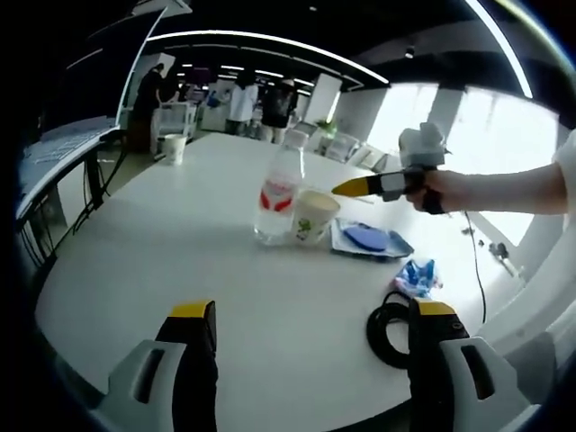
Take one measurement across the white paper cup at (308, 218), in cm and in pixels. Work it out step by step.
Physical size ≈ 9.5 cm
Endpoints: (295, 240), (324, 194)
Size in pixels = √((324 − 295)² + (240 − 194)²) = 54 px
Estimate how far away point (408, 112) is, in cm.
295.5
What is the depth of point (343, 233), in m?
0.39
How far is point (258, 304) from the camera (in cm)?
20.6
